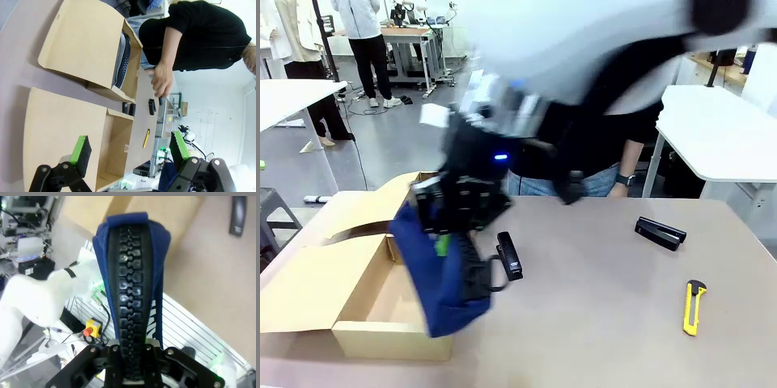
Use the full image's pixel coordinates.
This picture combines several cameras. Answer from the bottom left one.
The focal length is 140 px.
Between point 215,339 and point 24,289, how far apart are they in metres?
0.722

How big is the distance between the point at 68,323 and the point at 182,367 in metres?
0.911

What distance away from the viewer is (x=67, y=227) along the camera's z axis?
1.608 feet

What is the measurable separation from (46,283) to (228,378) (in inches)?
31.30

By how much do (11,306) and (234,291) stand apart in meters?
0.629

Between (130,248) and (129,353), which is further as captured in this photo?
(129,353)

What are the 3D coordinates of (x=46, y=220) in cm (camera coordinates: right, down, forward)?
(-119.7, -107.8, 166.5)

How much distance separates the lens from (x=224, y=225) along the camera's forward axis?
27.6 cm

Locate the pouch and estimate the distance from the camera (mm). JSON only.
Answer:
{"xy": [153, 256], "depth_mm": 76}

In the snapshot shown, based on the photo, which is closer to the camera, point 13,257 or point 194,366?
point 194,366

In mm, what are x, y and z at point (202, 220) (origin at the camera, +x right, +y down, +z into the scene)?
(190, -190, 299)

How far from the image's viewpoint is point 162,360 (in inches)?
3.83

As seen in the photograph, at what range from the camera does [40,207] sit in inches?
57.79

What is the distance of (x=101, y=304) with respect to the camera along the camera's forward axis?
63.3 centimetres

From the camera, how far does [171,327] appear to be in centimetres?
58.8

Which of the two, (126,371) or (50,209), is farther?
(50,209)

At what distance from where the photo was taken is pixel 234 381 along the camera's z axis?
412 mm

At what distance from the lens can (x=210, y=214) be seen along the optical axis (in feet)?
0.931
